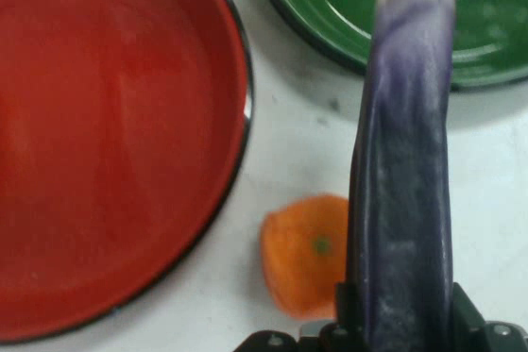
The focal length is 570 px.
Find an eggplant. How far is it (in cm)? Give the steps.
Pixel: (400, 218)
Endpoints: (350, 193), (448, 192)
Size in pixels = sqrt((448 - 350)^2 + (193 - 192)^2) = 98 px
Actual size ≈ 3.1 cm
Depth = focal length * actual size / size in pixels = 570 * 3.1 / 98 = 18.0 cm
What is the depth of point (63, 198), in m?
0.311
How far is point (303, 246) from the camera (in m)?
0.254
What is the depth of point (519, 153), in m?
0.306
